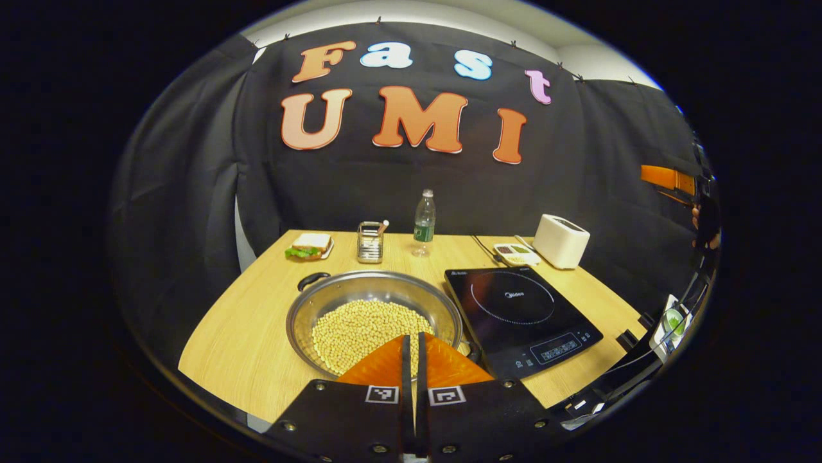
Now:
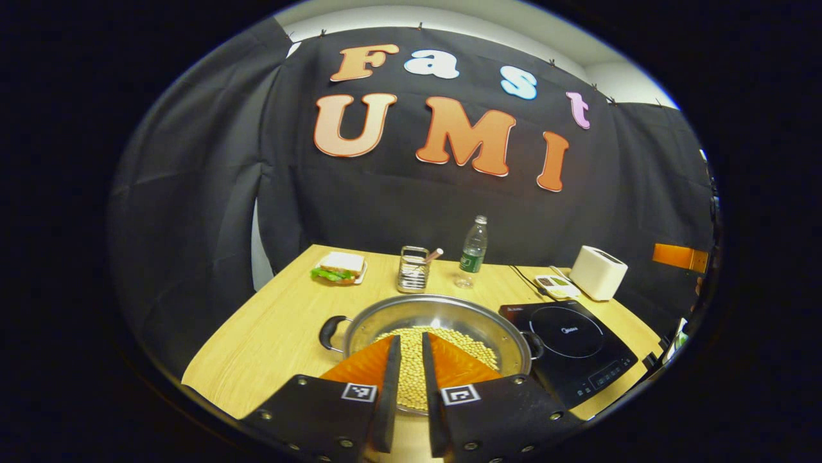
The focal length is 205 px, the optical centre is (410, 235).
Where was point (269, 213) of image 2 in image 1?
[248, 206]
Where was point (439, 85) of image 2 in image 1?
[393, 75]
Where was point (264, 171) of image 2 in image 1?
[240, 170]
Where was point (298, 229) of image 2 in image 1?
[276, 218]
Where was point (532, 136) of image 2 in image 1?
[486, 113]
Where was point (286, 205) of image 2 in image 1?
[263, 198]
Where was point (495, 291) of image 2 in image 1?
[450, 259]
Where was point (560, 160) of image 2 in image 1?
[517, 134]
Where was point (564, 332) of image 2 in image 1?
[507, 297]
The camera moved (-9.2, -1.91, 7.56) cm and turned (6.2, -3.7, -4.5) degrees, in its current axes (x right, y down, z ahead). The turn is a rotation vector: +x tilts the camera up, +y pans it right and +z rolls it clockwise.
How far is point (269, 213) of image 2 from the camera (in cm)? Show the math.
Same point in image 1: (248, 206)
Lens distortion: too large to triangulate
Depth ≈ 69.1 cm
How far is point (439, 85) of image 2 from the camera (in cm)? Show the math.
Same point in image 1: (393, 75)
Lens distortion: too large to triangulate
Depth ≈ 58.1 cm
